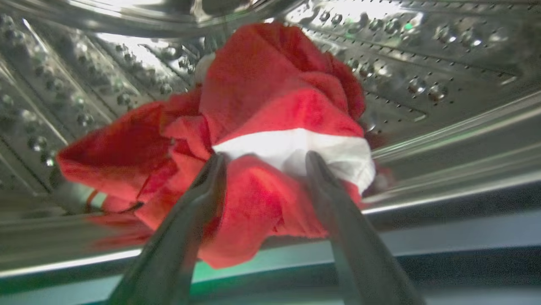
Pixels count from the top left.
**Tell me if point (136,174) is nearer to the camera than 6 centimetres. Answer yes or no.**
no

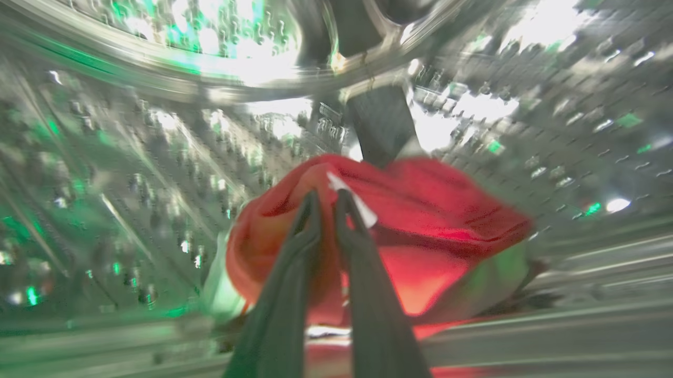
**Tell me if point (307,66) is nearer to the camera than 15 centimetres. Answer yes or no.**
no

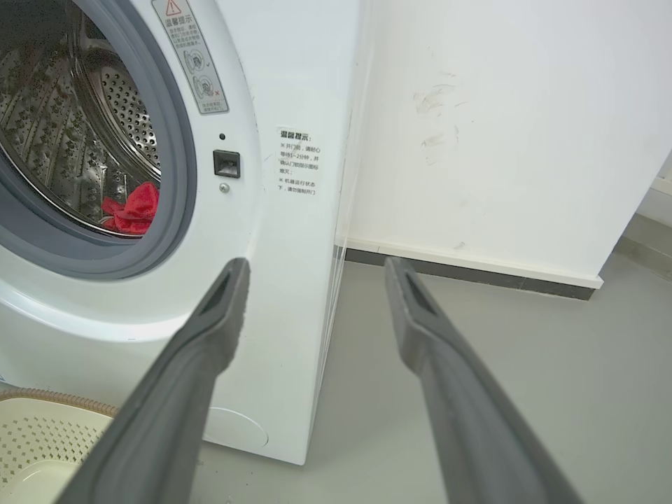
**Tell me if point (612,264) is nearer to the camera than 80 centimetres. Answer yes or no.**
no

